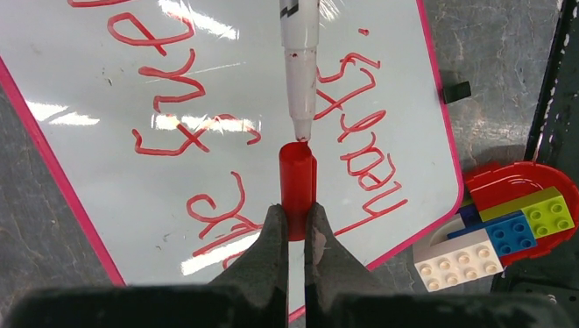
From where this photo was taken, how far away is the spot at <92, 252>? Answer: I'd estimate 52.1 cm.
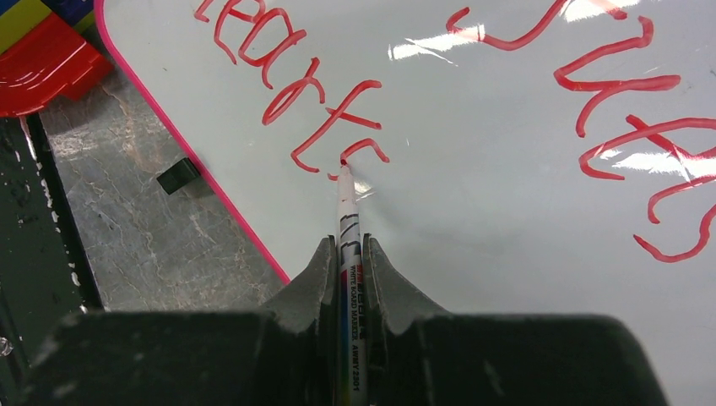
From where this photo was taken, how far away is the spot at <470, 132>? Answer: I'd estimate 15.8 cm.
